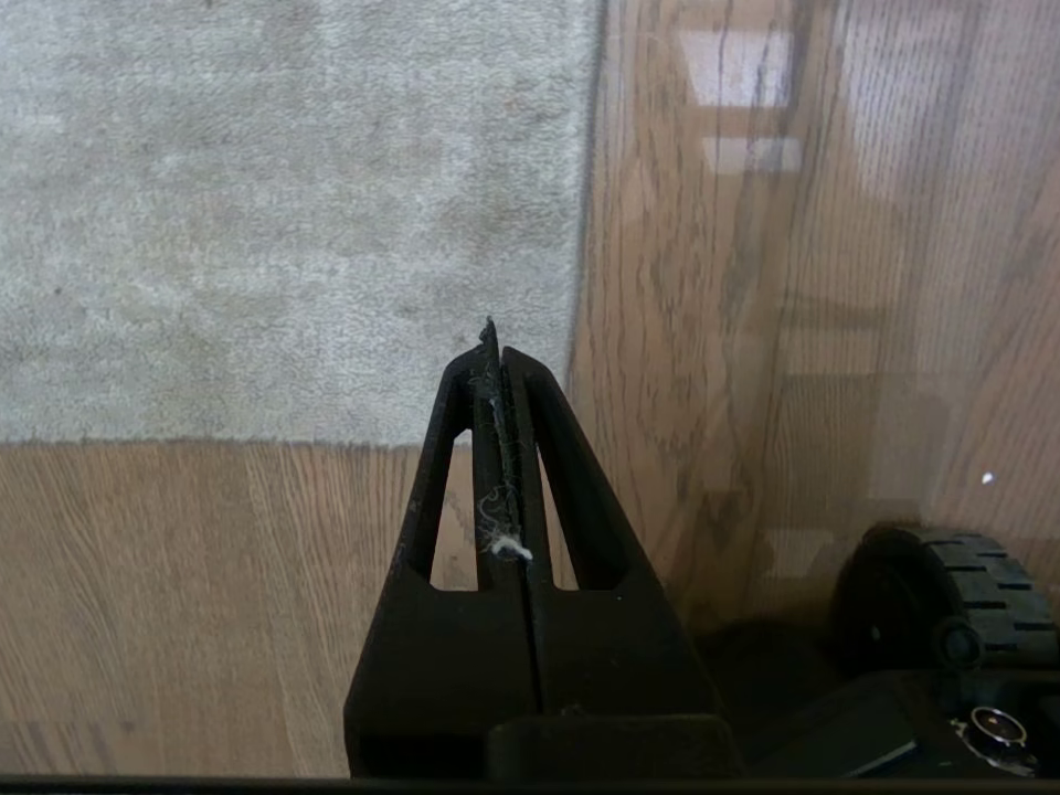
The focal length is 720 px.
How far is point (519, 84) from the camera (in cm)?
40.3
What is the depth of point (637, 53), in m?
0.41
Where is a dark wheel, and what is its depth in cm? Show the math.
Pixel: (936, 603)
Edge pixels: (834, 600), (1040, 593)
Size in the image = sqrt((1040 - 834)^2 + (600 - 593)^2) = 206 px
Physical size ≈ 13.2 cm
Depth = focal length * physical size / size in the image = 720 * 13.2 / 206 = 46.1 cm
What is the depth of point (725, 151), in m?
0.43
